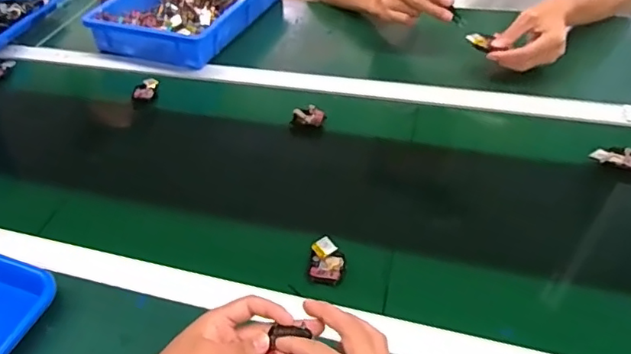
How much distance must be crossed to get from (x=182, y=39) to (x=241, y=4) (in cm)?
13.9

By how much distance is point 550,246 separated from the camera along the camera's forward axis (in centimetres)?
121.1

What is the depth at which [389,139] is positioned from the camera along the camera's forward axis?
1.31 m

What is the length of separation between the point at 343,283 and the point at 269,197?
82.8cm

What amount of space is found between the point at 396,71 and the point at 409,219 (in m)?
0.41

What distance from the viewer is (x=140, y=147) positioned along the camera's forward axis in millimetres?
1451

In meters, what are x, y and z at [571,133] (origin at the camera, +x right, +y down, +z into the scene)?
(0.475, -0.075, 1.183)

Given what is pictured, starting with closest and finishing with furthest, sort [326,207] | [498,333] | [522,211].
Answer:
[498,333], [522,211], [326,207]

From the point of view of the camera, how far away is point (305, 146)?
53.15 inches

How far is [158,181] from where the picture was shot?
1448mm

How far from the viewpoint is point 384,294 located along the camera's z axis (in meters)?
0.57

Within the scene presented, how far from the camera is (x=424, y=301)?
1.882 ft

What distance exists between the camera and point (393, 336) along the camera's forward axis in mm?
532

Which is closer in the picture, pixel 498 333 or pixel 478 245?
pixel 498 333

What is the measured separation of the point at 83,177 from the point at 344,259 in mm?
1211

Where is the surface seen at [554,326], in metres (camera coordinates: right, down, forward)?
(0.221, 0.146, 0.566)

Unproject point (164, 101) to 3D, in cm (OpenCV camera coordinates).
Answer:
(-29.2, -14.5, 104.2)

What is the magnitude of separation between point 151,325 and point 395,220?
34.35 inches

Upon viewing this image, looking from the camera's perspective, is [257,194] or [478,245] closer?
[478,245]

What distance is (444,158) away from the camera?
1267 mm

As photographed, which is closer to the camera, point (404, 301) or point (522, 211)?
point (404, 301)

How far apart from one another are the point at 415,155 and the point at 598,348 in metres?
0.77

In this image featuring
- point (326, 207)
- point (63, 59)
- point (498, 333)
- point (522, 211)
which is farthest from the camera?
point (326, 207)
